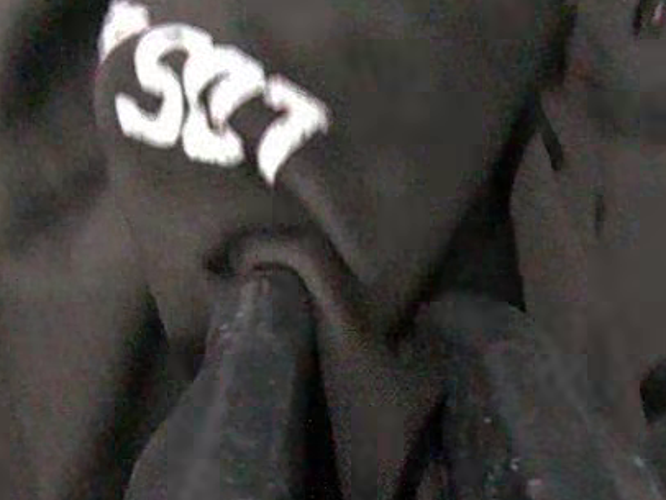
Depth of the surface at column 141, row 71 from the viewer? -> 11.5 cm.
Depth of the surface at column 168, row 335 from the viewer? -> 10.2 cm.
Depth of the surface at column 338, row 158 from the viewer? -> 10.7 cm.
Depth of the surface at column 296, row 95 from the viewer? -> 11.1 cm.
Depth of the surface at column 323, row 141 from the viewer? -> 10.7 cm.
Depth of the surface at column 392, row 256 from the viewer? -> 10.2 cm.
